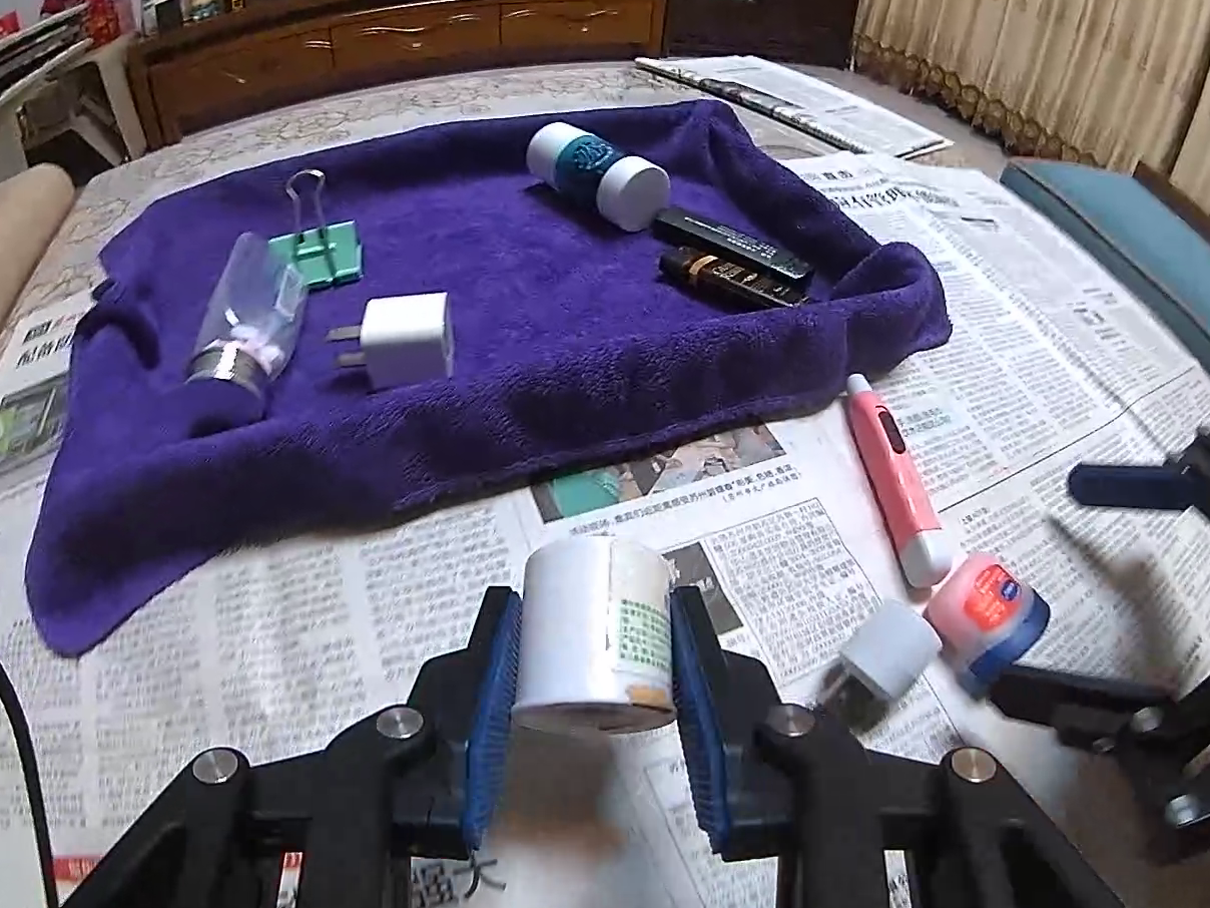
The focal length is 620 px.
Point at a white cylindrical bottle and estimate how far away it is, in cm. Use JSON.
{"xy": [594, 635], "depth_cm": 9.7}
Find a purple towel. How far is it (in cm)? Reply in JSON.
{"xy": [502, 315], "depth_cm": 24.2}
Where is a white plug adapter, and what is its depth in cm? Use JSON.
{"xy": [404, 340], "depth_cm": 19.4}
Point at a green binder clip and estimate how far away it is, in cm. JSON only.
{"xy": [322, 245], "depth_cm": 24.6}
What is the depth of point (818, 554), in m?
0.184
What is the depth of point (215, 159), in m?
0.376
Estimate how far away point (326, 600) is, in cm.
16.3
